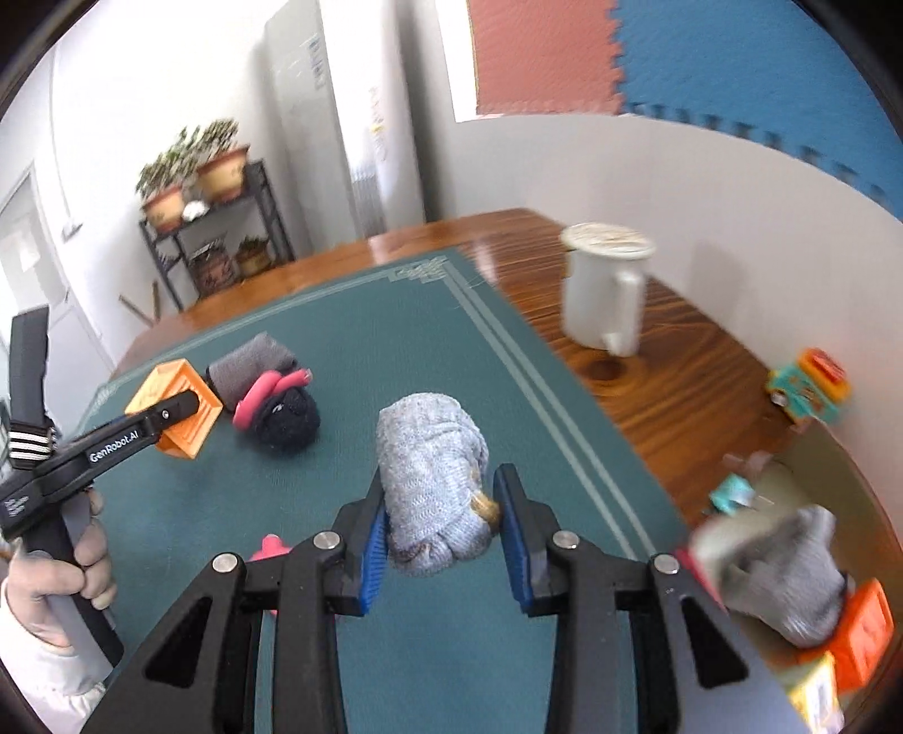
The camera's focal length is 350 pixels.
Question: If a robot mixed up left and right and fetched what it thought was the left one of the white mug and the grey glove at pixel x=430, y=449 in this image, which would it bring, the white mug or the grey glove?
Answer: the white mug

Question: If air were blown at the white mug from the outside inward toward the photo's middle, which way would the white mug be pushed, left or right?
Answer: left

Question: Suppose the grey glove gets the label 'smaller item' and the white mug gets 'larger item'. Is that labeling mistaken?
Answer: no

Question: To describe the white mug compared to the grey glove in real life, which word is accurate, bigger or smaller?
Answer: bigger

